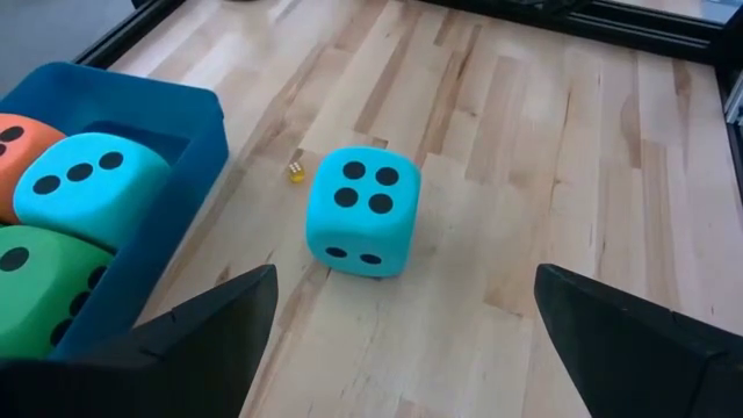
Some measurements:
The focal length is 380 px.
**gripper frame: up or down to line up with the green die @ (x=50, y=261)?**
Move the gripper down.

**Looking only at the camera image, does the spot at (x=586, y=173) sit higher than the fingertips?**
Yes.

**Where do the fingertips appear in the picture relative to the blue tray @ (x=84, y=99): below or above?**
The fingertips appear below the blue tray @ (x=84, y=99) in the picture.

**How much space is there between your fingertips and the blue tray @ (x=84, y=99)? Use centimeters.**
My estimate: 43.8 cm.

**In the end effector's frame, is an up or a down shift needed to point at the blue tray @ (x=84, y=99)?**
You'd move up.

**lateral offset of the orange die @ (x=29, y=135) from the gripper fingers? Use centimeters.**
Around 28.1 cm left.

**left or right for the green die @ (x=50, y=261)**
Pretty sure it's left.

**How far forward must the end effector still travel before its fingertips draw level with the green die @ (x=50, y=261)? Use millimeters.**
It's 116 mm.

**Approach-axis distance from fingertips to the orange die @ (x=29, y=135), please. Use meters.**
Looks like 0.196 m.

